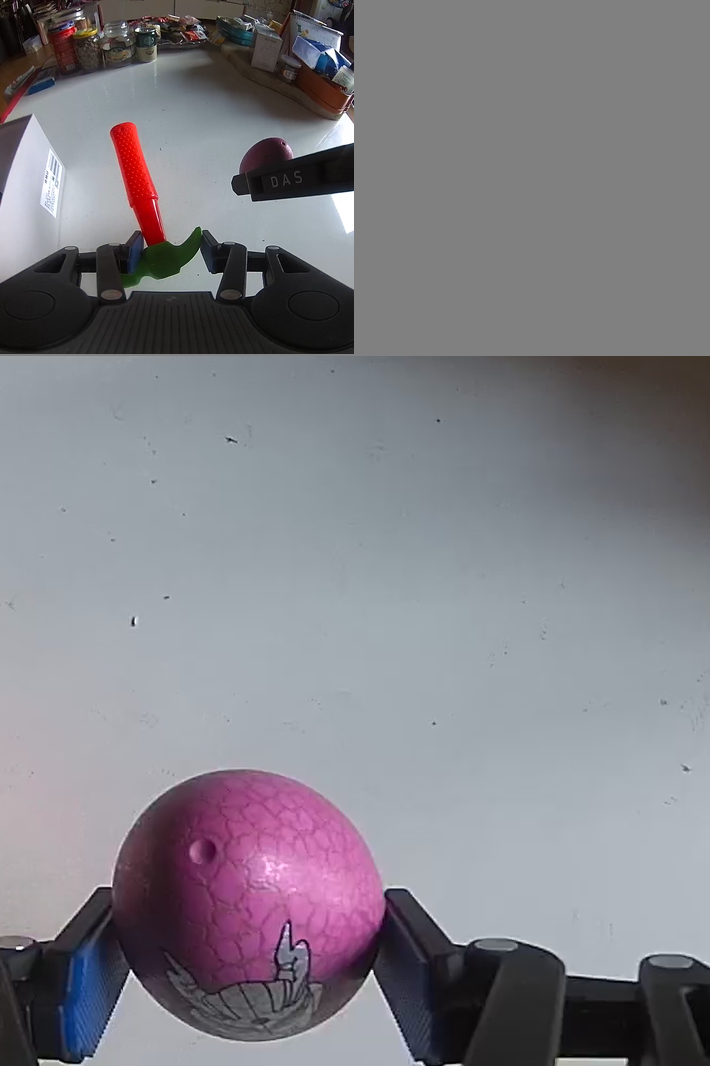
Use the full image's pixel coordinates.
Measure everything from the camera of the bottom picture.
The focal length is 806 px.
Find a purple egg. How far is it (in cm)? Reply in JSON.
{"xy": [246, 902], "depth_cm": 10.4}
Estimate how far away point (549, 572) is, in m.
0.28
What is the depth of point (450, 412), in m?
0.32
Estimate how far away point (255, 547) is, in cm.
30.4
